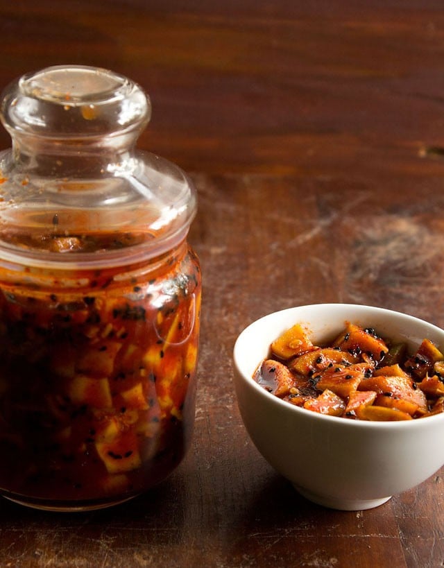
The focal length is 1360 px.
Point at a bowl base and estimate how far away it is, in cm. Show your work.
Location: (341, 501)
Endpoints: (296, 490), (386, 502)
Apparent size = √((386 − 296)² + (502 − 490)²) = 91 px
True size ≈ 4.1 cm
Depth = focal length × true size ÷ apparent size = 1360 × 4.1 ÷ 91 = 61.3 cm
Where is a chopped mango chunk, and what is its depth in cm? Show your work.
Location: (320, 360)
Endpoints: (288, 365), (357, 357)
Apparent size = √((357 − 288)² + (365 − 357)²) = 69 px
True size ≈ 3.2 cm
Depth = focal length × true size ÷ apparent size = 1360 × 3.2 ÷ 69 = 63.1 cm
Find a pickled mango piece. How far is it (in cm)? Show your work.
Location: (396, 389)
Endpoints: (363, 379), (426, 399)
Apparent size = √((426 − 363)² + (399 − 379)²) = 66 px
True size ≈ 2.9 cm
Depth = focal length × true size ÷ apparent size = 1360 × 2.9 ÷ 66 = 59.8 cm
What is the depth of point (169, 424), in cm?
60.1
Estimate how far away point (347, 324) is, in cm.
65.5
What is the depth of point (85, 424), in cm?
57.2
